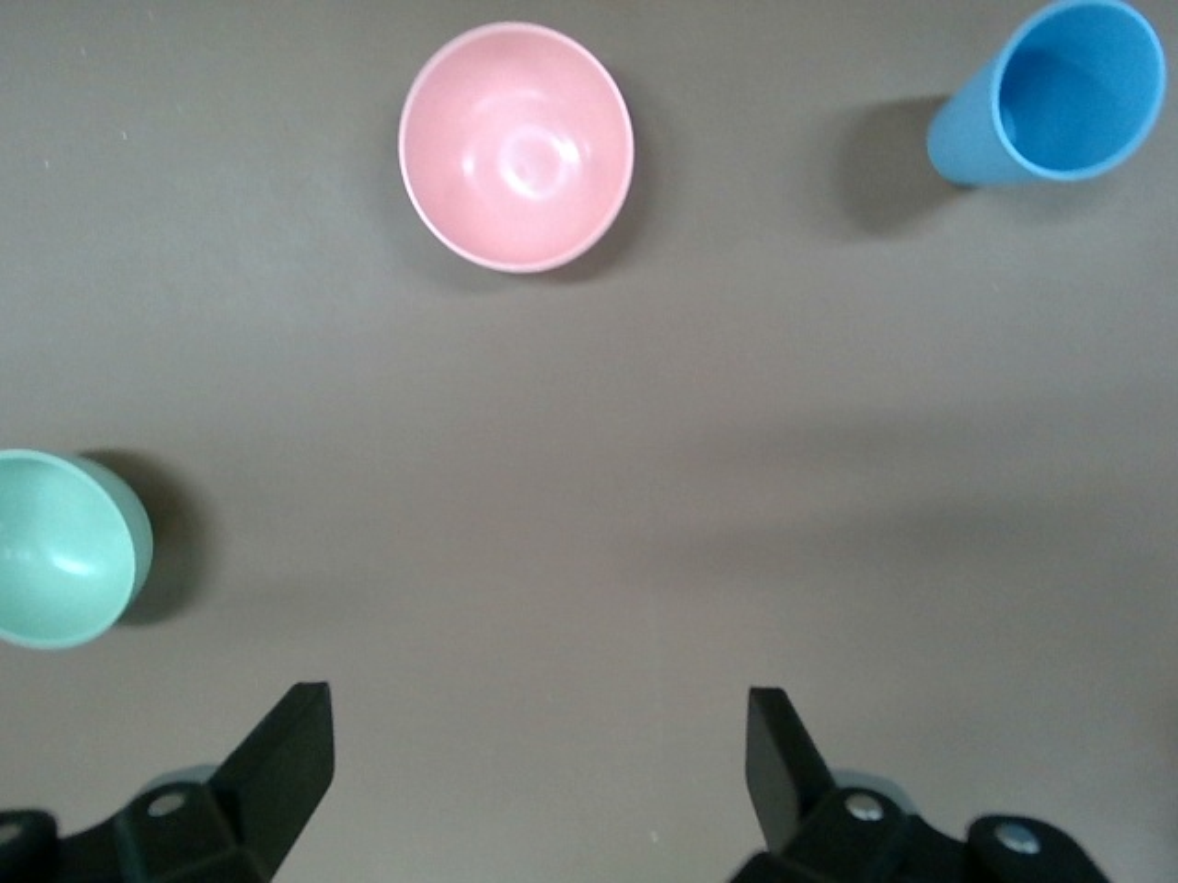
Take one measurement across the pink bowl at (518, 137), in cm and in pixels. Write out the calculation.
Real size ≈ 13.8 cm
Opposite edges: (400, 147), (632, 147)
Size in pixels = 632 - 400 = 232 px
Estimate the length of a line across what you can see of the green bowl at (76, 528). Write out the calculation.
Real size ≈ 12.8 cm
Opposite edges: (76, 457), (76, 644)
Size in pixels = 644 - 457 = 187 px
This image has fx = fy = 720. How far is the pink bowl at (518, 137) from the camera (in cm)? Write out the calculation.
Distance from the camera = focal length * real size / size in pixels = 720 * 13.8 / 232 = 42.8 cm
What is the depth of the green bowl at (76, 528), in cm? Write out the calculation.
Distance from the camera = focal length * real size / size in pixels = 720 * 12.8 / 187 = 49.3 cm
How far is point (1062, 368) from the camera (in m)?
0.481
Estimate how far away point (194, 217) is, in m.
0.479
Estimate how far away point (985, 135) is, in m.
0.370
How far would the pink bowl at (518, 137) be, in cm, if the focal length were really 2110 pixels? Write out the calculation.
Distance from the camera = focal length * real size / size in pixels = 2110 * 13.8 / 232 = 125.5 cm
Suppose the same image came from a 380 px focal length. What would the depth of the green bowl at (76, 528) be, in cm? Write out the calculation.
Distance from the camera = focal length * real size / size in pixels = 380 * 12.8 / 187 = 26.0 cm
